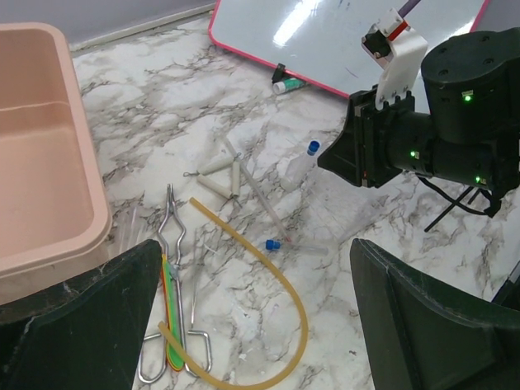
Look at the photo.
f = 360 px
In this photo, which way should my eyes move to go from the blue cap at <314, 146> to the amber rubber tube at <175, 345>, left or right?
left
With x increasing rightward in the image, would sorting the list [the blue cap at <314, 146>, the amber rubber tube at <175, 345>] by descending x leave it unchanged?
yes
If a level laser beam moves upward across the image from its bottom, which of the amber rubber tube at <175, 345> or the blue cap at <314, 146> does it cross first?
the amber rubber tube
